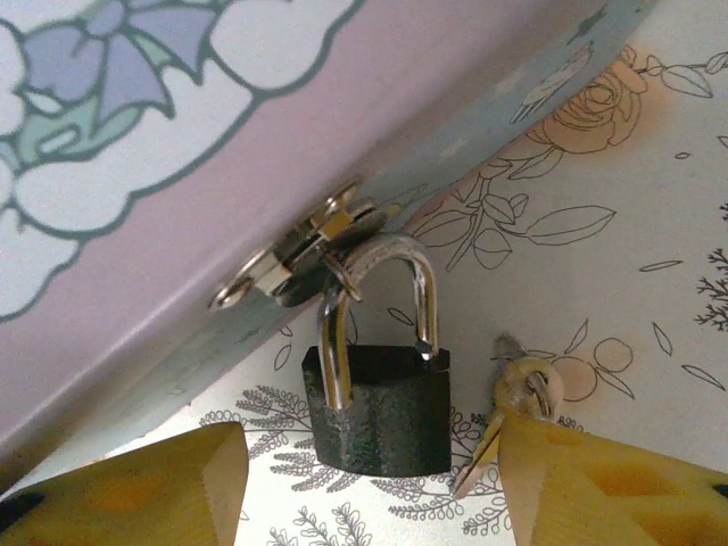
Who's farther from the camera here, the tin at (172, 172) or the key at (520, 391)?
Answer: the key
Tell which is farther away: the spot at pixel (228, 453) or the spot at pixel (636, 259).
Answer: the spot at pixel (636, 259)
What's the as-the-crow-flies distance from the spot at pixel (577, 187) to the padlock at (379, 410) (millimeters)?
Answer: 70 mm
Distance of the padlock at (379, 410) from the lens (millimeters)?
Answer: 94 mm
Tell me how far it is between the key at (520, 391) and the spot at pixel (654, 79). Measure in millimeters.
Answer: 81 mm
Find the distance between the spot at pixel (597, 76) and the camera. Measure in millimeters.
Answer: 104 mm
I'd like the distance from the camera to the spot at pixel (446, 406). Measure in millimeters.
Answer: 98 mm
